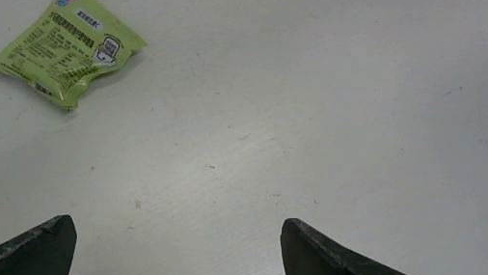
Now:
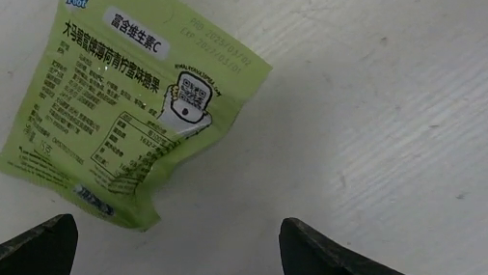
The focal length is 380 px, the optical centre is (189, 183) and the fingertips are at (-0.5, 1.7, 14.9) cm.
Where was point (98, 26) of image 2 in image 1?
[69, 14]
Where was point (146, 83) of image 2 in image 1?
[86, 43]
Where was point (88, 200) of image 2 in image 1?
[39, 88]
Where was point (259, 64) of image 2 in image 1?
[142, 41]
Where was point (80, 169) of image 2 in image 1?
[40, 70]
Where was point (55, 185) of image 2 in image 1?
[18, 82]
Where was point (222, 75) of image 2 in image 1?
[125, 40]
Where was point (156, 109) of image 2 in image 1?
[89, 55]
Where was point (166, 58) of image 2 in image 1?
[100, 30]
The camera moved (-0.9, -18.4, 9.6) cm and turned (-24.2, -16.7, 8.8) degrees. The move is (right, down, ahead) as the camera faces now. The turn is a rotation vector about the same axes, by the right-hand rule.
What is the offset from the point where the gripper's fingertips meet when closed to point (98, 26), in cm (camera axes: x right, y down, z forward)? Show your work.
Same point in image 1: (69, 14)
Lens distortion: small
Without the rotation = (69, 14) rotated by (24.2, 16.7, -8.8) degrees = (120, -196)
Disparity in y = -196 - 26 = -222 px
Pixels from centre = -196 - 183 = -379 px
Depth = (focal length * move down - pixels from centre * move ahead) / disparity = (380 * (-18.4) - (-379) * 9.6) / (-222) = (-6992 - (-3638.4)) / (-222) = -3353.6 / (-222) = 15.1 cm
Right of the camera = (x - centre x) * depth / focal length = (98 - 189) * 15.1 / 380 = -3.6 cm
Down from the camera = (y - centre y) * depth / focal length = (26 - 183) * 15.1 / 380 = -6.2 cm
Offset = (right, down, depth) - fingertips = (-3.6, -6.2, 15.1) - (-0.5, 1.7, 14.9) = (-3.1, -7.9, 0.2) cm
If I closed now, would that point be between the fingertips? no
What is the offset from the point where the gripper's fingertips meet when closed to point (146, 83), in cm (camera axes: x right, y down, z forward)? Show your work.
Same point in image 1: (86, 43)
Lens distortion: small
Without the rotation = (86, 43) rotated by (24.2, 16.7, -8.8) degrees = (149, -159)
Disparity in y = -159 - 83 = -242 px
Pixels from centre = -159 - 183 = -342 px
Depth = (focal length * move down - pixels from centre * move ahead) / disparity = (380 * (-18.4) - (-342) * 9.6) / (-242) = (-6992 - (-3283.2)) / (-242) = -3708.8 / (-242) = 15.3 cm
Right of the camera = (x - centre x) * depth / focal length = (146 - 189) * 15.3 / 380 = -1.7 cm
Down from the camera = (y - centre y) * depth / focal length = (83 - 183) * 15.3 / 380 = -4.0 cm
Offset = (right, down, depth) - fingertips = (-1.7, -4.0, 15.3) - (-0.5, 1.7, 14.9) = (-1.2, -5.7, 0.4) cm
If I closed now, would that point be between the fingertips? no
